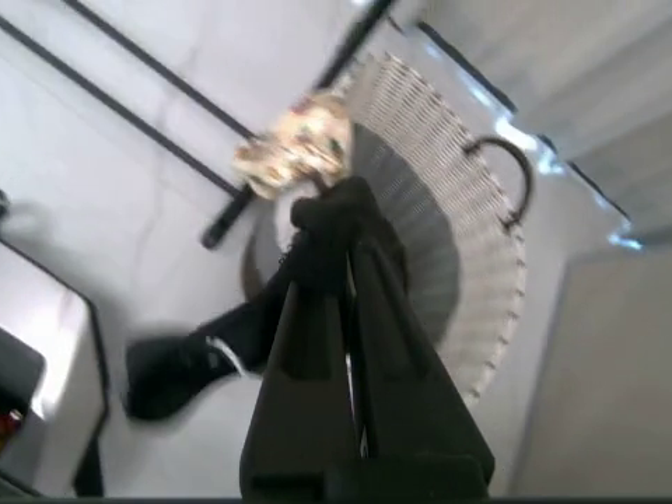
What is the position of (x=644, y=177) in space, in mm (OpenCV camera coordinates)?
(942, -230, 1460)

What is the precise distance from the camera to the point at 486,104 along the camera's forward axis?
1.460m

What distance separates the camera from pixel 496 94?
1472 mm

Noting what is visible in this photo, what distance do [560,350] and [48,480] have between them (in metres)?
1.229

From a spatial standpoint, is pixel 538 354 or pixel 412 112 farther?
pixel 538 354

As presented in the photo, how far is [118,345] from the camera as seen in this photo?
2.734ft

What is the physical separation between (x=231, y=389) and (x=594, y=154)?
1307 mm

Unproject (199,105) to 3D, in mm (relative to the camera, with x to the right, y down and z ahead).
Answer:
(-315, -337, 1022)

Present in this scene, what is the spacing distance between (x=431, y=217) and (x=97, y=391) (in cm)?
62.3

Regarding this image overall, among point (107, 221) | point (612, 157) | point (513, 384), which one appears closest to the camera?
point (107, 221)

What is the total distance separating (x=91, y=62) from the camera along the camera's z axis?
3.060 ft

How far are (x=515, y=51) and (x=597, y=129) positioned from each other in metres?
0.327

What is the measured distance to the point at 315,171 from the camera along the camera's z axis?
0.568m

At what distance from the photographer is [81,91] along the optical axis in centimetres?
90.7

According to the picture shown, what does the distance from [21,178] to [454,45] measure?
1226mm

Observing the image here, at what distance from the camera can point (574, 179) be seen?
154.8 centimetres

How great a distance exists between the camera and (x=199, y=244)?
947 mm

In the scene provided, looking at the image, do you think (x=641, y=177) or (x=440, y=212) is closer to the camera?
(x=440, y=212)

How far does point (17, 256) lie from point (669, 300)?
1.355 meters

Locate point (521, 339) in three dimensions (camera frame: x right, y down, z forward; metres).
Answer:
(0.509, 0.242, 1.295)

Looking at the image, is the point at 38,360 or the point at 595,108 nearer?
the point at 38,360

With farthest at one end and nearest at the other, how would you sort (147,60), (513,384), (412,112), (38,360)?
(513,384)
(147,60)
(412,112)
(38,360)

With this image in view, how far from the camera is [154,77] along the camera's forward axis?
38.97 inches
